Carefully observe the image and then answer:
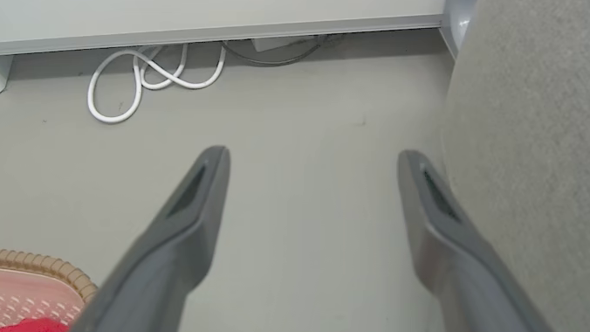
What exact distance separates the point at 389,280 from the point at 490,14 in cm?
26.2

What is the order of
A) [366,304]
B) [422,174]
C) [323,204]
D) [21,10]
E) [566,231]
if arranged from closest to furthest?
[422,174] → [566,231] → [366,304] → [323,204] → [21,10]

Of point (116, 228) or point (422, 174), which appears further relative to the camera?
point (116, 228)

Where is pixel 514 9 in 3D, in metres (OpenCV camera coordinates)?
(0.119, -0.085, 0.220)

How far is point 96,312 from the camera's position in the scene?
68mm

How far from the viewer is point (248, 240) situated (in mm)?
458

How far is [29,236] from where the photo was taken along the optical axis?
0.483 m

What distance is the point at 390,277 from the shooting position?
0.418 m

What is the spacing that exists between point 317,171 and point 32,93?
45.0 centimetres

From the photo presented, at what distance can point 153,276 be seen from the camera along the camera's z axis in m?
0.074

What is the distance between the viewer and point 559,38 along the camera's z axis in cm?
18.0

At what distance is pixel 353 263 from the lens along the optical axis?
430 millimetres

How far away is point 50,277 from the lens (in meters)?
0.280

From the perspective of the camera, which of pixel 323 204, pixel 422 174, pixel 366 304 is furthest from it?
pixel 323 204

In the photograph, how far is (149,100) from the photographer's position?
2.007 ft

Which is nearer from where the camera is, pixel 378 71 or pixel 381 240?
pixel 381 240

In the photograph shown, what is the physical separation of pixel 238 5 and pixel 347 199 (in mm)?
284

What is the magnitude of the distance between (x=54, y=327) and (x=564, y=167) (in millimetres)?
311

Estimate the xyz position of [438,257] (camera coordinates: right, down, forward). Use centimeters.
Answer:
(2.6, 1.6, 7.7)

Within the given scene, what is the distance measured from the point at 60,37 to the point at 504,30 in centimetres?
56.7

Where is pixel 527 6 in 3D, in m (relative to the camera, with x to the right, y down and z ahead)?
(0.119, -0.082, 0.208)

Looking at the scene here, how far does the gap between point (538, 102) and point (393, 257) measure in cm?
26.9

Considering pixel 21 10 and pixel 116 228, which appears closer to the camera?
pixel 116 228
